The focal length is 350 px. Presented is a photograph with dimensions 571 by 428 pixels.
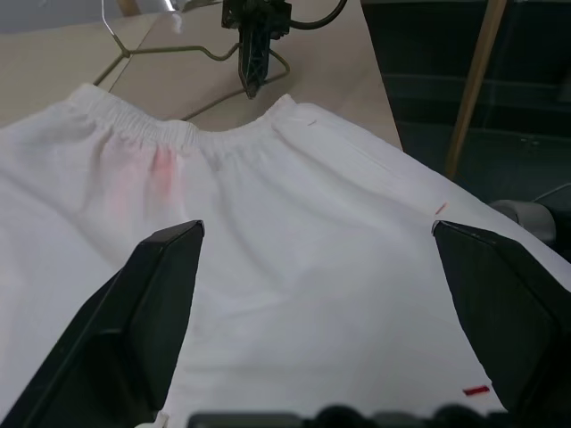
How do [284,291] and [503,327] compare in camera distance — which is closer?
[503,327]

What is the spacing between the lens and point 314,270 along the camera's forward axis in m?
0.269

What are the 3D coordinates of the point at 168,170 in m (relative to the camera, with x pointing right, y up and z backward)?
(-0.111, 0.040, -0.336)

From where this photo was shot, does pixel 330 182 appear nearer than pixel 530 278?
No

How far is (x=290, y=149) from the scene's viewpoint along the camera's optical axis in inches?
13.61

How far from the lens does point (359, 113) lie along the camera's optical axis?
390 millimetres

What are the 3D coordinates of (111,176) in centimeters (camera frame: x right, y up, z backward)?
(-16.3, 3.5, -33.1)

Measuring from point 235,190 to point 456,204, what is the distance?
18.5cm

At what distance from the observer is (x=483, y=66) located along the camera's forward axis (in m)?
0.756

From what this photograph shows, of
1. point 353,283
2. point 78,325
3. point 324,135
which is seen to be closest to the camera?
point 78,325

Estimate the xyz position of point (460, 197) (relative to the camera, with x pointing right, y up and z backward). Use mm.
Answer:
(132, 11, -261)

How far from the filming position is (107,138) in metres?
0.354

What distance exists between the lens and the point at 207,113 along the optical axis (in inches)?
16.49

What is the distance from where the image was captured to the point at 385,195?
0.960 ft

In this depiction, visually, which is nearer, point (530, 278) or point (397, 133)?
point (530, 278)

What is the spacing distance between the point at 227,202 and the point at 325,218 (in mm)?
89

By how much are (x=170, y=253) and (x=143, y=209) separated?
25.6cm

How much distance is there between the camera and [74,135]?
1.152 ft

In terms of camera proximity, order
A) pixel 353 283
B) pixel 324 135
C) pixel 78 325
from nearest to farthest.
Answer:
1. pixel 78 325
2. pixel 353 283
3. pixel 324 135

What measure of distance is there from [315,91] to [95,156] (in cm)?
25.4

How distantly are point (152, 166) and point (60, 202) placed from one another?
8.6 centimetres

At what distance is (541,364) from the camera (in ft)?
0.206

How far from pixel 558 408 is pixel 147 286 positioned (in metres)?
0.077
